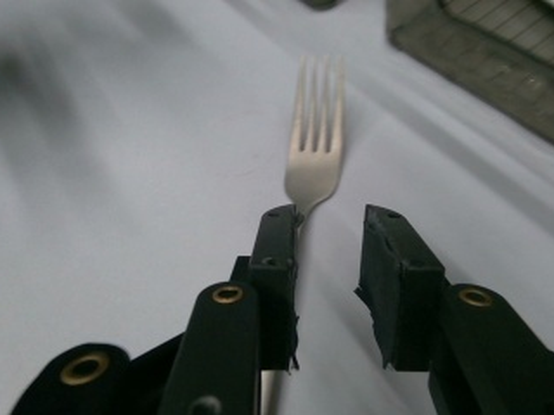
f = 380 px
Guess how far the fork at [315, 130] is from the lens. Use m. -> About 0.174 m.
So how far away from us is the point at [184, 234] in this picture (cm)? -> About 16.4 cm.
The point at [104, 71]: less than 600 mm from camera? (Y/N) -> Y.
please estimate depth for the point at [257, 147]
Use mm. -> About 178 mm.
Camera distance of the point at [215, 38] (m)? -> About 0.225 m.
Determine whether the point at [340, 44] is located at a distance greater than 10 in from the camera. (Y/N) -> N.
